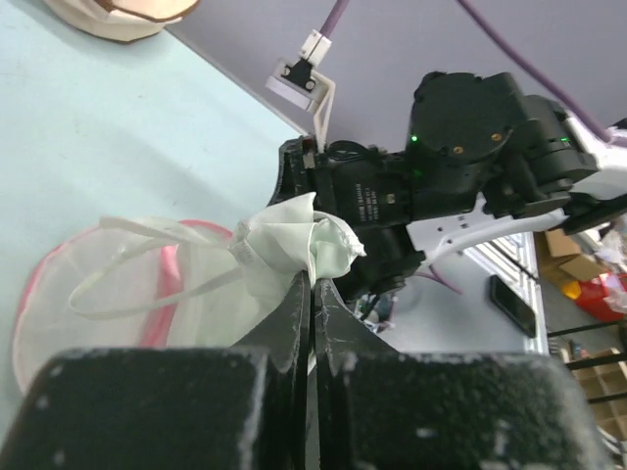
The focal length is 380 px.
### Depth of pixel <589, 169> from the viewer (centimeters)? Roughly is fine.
~28 centimeters

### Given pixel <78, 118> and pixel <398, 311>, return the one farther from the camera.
Pixel <398, 311>

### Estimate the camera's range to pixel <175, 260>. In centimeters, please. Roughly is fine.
~41 centimeters

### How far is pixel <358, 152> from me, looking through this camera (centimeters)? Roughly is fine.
~28 centimeters

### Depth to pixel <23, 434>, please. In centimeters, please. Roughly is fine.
~3 centimeters

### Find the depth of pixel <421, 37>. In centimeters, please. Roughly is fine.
~58 centimeters

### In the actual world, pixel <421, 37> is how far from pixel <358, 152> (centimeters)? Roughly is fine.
~41 centimeters

